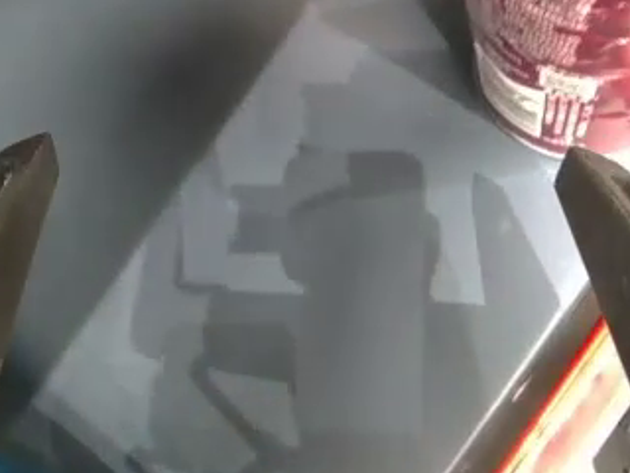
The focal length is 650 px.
Depth of the spot at (349, 24) from the viewer?
Answer:
It's 22.9 centimeters away.
Camera distance of the spot at (168, 379)?
Answer:
22.5 centimeters.
At what distance from the camera does the spot at (418, 444) appear?
Answer:
Its depth is about 19.9 centimeters.
Estimate how far from the lens the spot at (247, 381) is.
Answer:
About 21.7 centimeters.
